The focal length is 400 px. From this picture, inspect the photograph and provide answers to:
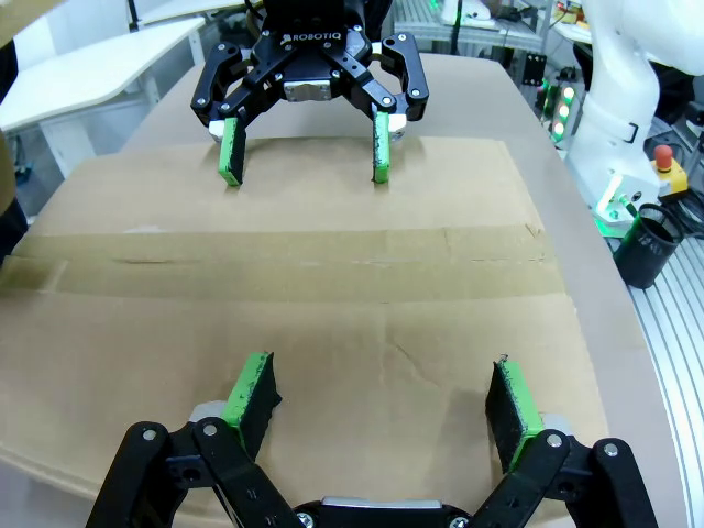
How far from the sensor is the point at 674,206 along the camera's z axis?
56.7 centimetres

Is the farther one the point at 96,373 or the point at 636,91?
the point at 636,91

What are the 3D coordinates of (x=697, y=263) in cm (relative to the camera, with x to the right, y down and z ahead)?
(60.3, -1.1, 50.8)

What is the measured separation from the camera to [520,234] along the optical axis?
0.205 meters

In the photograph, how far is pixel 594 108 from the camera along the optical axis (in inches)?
18.76

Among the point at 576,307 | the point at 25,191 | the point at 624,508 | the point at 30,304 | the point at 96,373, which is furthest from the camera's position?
the point at 25,191

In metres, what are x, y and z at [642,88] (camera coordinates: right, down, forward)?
(0.405, -0.253, 0.408)

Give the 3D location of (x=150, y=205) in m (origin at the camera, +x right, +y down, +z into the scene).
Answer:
(-0.129, -0.041, 0.230)

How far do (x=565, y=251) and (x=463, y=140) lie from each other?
0.162 m

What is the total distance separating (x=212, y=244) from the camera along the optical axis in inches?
8.04

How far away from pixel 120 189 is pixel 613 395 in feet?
1.279

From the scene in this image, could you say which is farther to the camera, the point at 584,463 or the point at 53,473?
the point at 53,473

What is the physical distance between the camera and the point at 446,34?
1261mm

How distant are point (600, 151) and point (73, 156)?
1.858 m

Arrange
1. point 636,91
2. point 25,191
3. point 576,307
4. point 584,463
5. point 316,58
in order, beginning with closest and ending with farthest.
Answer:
1. point 584,463
2. point 316,58
3. point 576,307
4. point 636,91
5. point 25,191

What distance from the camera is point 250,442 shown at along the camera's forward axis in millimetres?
110

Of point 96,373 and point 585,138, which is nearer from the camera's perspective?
point 96,373

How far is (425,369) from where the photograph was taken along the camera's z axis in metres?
0.156

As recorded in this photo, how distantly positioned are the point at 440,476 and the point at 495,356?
5.8cm

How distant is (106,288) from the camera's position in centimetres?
18.6

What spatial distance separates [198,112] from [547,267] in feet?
0.732

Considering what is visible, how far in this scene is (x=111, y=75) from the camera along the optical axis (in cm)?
73.9

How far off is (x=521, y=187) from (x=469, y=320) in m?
0.111
